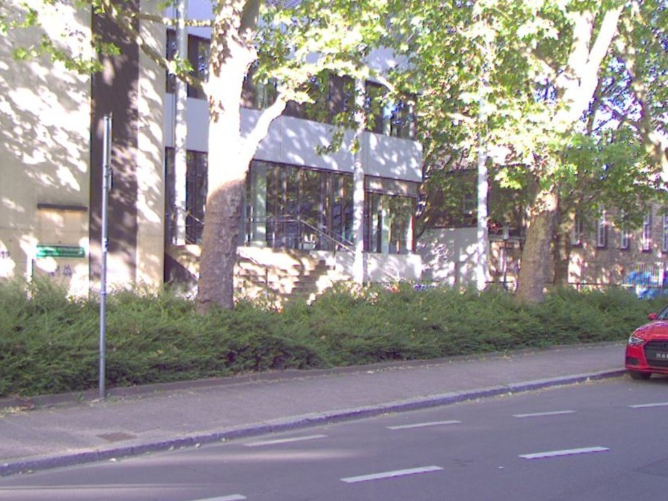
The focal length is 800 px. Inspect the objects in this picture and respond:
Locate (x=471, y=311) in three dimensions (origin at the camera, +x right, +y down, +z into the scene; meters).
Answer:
(2.64, 1.16, 16.21)

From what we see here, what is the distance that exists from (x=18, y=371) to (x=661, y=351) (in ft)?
32.3

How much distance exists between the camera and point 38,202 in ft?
55.6

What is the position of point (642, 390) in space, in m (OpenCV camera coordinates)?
(4.26, 1.90, 11.92)

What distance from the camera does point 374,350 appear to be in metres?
13.1

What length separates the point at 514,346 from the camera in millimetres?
16095

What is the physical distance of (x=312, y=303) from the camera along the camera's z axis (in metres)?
14.2

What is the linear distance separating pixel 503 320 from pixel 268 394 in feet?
25.3

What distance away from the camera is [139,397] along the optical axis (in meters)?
9.15

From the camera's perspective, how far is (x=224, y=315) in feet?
36.5

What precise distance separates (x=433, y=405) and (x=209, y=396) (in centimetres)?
292

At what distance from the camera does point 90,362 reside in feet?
29.8

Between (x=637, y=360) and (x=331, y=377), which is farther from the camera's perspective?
(x=637, y=360)

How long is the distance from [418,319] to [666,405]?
5.02 m

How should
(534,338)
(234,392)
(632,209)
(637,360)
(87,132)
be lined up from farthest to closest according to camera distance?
(632,209)
(87,132)
(534,338)
(637,360)
(234,392)

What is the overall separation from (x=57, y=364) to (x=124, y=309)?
2.00 m

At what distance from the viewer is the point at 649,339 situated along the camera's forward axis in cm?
1358

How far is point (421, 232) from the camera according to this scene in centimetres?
4360

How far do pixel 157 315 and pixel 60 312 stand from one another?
4.80ft

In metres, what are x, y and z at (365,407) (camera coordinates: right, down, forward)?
(0.35, 1.79, 9.53)

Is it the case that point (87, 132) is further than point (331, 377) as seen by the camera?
Yes

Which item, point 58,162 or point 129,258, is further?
point 129,258

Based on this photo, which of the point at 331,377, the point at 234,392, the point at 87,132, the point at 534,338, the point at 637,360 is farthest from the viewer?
the point at 87,132
